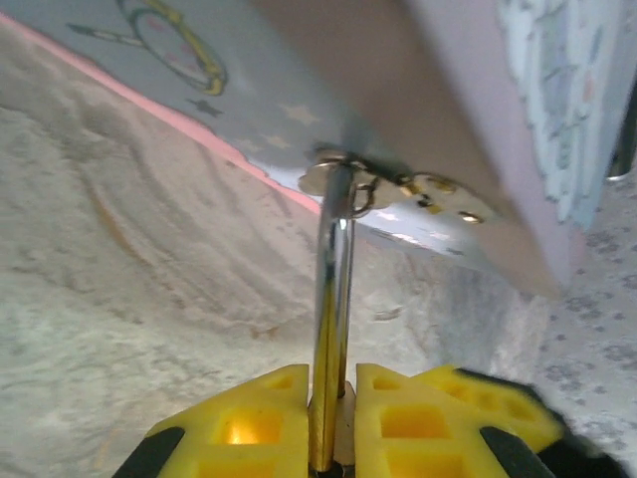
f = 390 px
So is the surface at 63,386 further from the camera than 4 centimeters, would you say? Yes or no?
Yes

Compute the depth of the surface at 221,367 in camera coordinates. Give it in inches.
4.6

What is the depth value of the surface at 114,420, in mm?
95

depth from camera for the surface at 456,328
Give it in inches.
10.7

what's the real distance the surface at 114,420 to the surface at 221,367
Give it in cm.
3.1

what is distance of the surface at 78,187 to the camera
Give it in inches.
3.1

